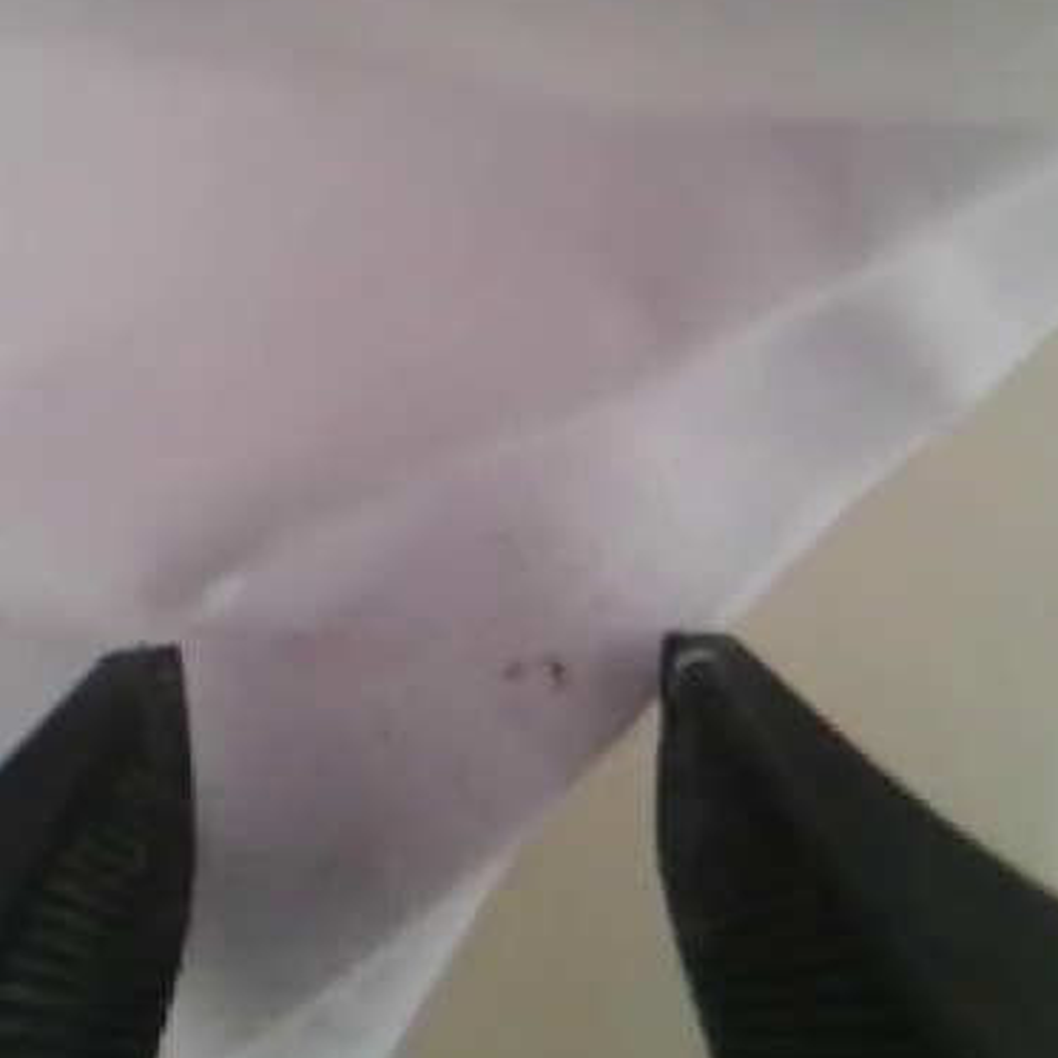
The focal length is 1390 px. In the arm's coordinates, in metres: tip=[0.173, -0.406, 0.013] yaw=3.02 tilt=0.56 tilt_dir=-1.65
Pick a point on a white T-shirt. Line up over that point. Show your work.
White T-shirt: at (354, 322)
Spot straight below the gripper: (423, 732)
Error right in the picture ≈ -0.007 m
Error up in the picture ≈ 0.043 m
Picture right, in the arm's axes = (cos(yaw), sin(yaw)) = (cos(3.02), sin(3.02)) = (-0.993, 0.121)
Picture up, in the arm's axes = (-sin(yaw), cos(yaw)) = (-0.121, -0.993)
Move = error right × picture right + error up × picture up = -0.007 × (-0.993, 0.121) + 0.043 × (-0.121, -0.993) = (0.002, -0.044) m
Goal = tip + move = (0.173, -0.406) + (0.002, -0.044) = (0.175, -0.450) m
Distance to move = √(0.002² + (-0.044)²) = 0.044 m
Lined up before the move (within 0.02 m)? 0.044 ≥ 0.02, so no
